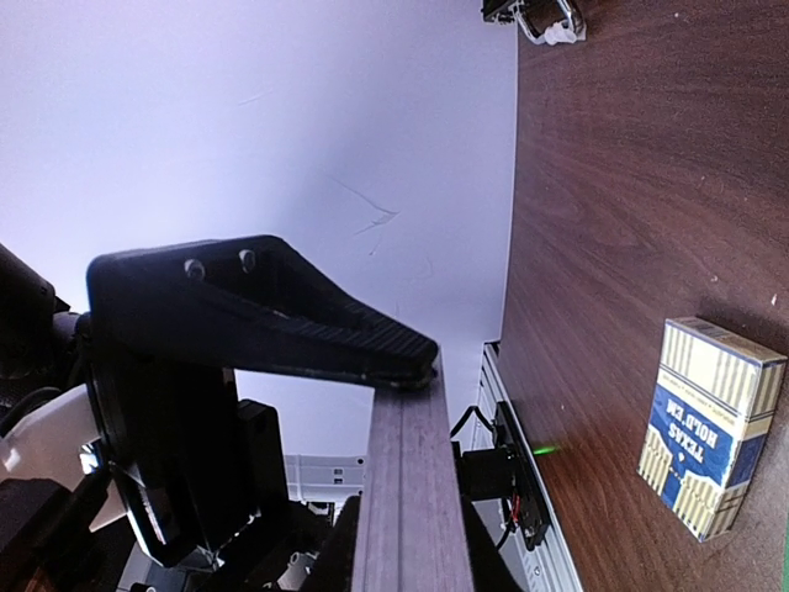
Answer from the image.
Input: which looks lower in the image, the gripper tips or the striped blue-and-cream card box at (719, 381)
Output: The gripper tips
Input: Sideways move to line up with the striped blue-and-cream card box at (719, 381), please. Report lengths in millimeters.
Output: Right 132 millimeters
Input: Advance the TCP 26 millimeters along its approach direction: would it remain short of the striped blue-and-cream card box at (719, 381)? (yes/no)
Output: Yes
